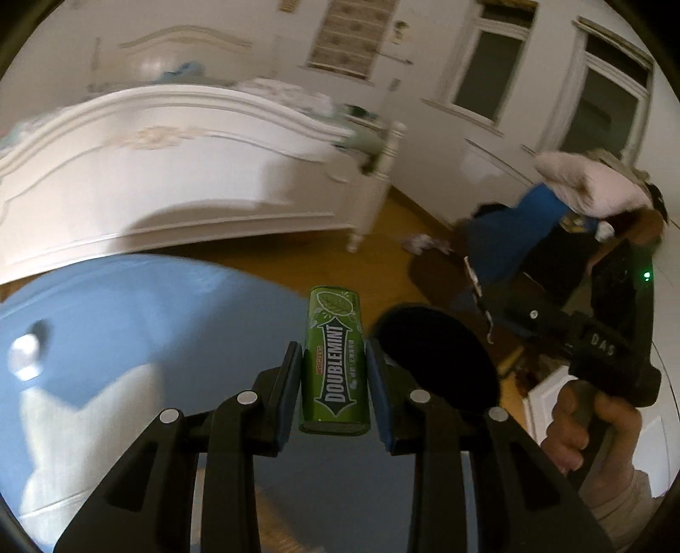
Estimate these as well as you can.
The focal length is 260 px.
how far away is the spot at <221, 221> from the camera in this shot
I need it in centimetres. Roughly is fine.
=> Roughly 90 centimetres
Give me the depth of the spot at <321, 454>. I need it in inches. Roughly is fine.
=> Roughly 6 inches
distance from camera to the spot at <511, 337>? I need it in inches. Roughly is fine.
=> Roughly 36 inches
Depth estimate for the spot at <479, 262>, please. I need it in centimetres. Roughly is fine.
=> Roughly 95 centimetres
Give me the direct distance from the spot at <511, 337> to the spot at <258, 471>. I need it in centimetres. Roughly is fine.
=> Roughly 113 centimetres
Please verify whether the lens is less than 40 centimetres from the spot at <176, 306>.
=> Yes
